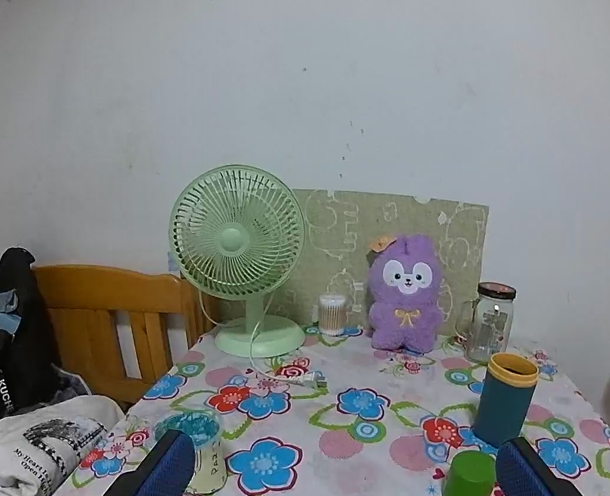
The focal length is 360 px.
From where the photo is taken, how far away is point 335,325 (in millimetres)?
720

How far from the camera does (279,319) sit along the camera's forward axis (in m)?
0.738

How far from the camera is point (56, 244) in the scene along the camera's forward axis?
0.855 metres

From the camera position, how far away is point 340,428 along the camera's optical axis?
409 mm

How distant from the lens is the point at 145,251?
2.652 ft

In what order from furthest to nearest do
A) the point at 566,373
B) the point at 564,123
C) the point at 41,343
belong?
the point at 41,343
the point at 566,373
the point at 564,123

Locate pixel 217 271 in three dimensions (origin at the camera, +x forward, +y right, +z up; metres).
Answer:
(0.558, -0.137, -0.033)

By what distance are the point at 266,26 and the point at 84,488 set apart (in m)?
0.862

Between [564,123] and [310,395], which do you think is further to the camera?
[564,123]

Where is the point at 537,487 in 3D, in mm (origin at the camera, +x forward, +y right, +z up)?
(63, 59, -58)

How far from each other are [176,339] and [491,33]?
3.307 ft

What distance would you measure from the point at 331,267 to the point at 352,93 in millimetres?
367

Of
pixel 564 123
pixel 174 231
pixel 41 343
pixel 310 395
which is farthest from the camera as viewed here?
pixel 41 343

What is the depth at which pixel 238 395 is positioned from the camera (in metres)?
0.488

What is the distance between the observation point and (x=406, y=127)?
68.4 centimetres

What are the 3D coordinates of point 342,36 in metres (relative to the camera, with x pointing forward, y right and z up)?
(0.675, 0.064, 0.455)

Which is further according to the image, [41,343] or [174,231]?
[41,343]

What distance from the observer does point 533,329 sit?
68.5 centimetres

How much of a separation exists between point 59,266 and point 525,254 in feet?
3.759

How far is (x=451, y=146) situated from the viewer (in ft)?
2.210

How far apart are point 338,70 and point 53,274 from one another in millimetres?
864

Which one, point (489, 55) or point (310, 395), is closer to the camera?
point (310, 395)

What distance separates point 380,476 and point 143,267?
71.3 cm
